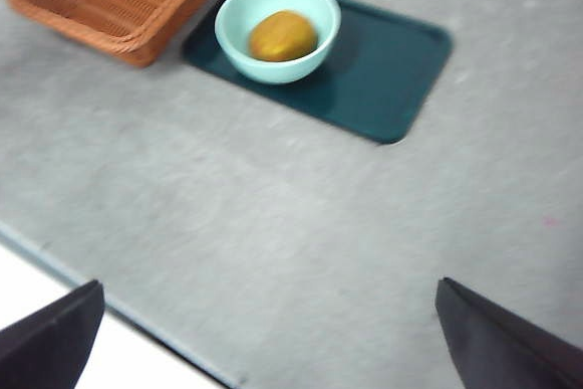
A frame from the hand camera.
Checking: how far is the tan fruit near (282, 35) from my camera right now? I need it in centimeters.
45.3

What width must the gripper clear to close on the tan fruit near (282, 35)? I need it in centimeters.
6.9

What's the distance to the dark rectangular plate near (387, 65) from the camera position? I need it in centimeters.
47.8

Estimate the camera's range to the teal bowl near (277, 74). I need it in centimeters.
44.6

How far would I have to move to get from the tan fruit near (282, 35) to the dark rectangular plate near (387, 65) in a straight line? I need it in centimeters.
11.7

